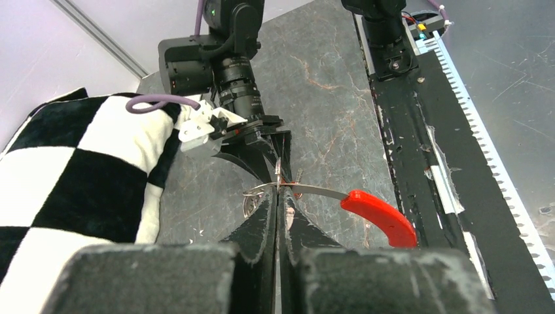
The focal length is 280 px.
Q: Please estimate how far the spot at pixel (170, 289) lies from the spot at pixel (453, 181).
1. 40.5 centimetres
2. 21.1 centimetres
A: 1
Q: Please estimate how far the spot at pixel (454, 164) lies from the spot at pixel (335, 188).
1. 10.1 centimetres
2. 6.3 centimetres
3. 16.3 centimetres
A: 3
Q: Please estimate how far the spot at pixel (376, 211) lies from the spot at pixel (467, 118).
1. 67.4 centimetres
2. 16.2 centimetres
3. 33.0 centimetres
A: 3
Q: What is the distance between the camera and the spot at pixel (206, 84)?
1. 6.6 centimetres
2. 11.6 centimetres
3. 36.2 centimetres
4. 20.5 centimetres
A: 3
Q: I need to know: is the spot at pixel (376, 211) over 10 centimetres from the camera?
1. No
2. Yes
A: 2
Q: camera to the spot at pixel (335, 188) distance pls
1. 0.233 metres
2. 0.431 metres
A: 2
